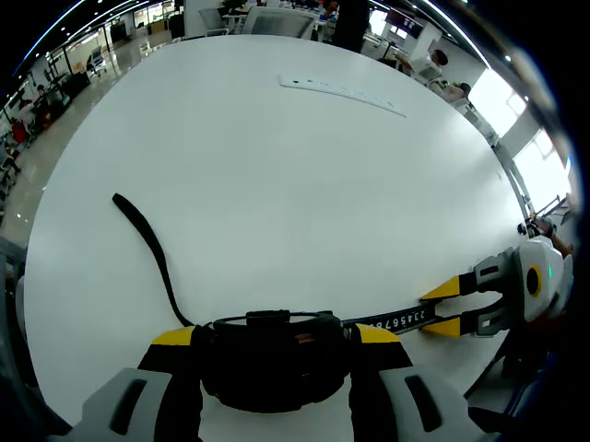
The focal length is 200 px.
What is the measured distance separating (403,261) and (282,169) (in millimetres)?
171

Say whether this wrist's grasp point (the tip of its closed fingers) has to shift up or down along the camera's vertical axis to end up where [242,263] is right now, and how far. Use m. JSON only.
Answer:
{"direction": "up", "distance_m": 0.033}

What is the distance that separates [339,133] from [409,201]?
0.139 metres

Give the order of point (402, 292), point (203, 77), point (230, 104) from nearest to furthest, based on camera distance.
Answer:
point (402, 292), point (230, 104), point (203, 77)

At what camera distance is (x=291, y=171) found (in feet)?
0.676

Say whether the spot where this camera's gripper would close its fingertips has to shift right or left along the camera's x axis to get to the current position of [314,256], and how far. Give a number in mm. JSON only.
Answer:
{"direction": "right", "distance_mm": 27}

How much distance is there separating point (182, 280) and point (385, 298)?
19.5 cm

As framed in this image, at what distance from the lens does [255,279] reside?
16.1 cm

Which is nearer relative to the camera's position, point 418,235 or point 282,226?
point 282,226

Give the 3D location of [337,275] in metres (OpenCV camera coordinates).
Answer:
(0.052, 0.039, 0.172)

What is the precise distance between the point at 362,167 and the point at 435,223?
13.9cm

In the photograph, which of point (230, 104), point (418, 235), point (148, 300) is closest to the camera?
point (148, 300)

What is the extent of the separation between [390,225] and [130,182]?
312 mm

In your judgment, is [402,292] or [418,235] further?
[418,235]

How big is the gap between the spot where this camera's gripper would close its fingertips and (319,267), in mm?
71

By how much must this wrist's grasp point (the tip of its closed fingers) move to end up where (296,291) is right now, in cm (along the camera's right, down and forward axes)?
(0.9, -0.9, 4.7)

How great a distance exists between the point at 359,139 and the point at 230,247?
9.37 inches

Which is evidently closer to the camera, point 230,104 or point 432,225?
point 432,225

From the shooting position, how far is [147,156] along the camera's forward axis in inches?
7.49

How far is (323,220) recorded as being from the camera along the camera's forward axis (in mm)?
190

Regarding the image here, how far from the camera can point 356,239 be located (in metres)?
0.188

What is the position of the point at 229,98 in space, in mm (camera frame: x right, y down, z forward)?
(-84, -217, 247)

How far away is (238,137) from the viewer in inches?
8.48

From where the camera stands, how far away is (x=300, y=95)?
0.274m

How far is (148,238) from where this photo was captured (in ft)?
0.501

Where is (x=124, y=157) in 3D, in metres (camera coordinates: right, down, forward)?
(-0.213, -0.105, 0.186)

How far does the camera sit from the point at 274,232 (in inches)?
7.02
